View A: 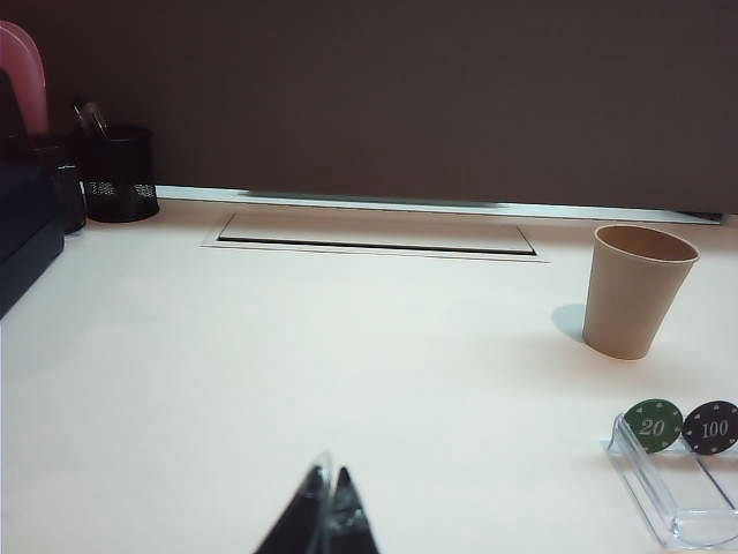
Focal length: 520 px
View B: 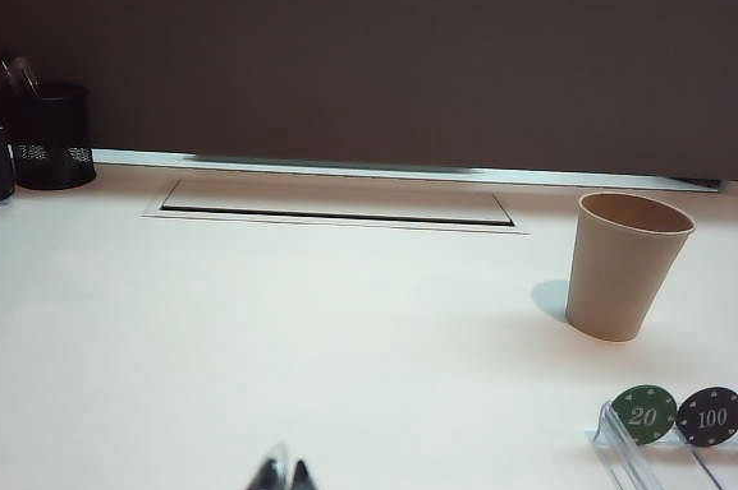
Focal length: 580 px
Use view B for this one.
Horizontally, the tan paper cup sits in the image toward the right.
